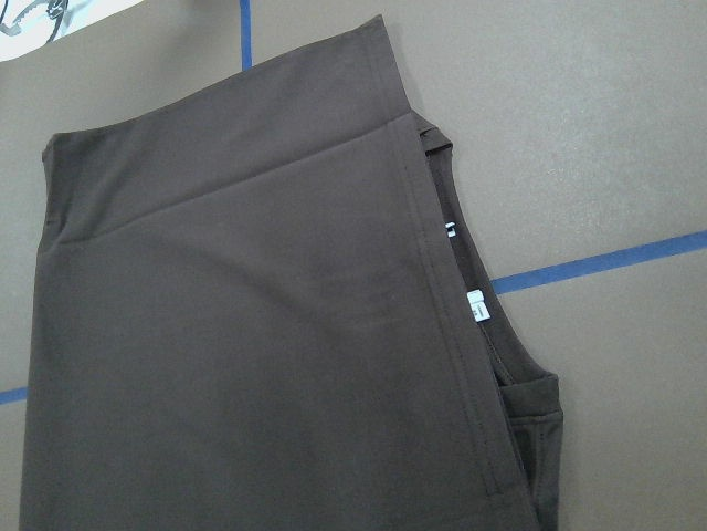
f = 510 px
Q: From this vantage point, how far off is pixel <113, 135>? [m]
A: 0.476 meters.
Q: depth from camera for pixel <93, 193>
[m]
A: Maybe 0.454 meters.
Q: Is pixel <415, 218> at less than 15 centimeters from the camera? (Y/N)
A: N
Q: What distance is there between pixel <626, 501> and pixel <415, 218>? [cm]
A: Best guess: 19.6 centimeters.
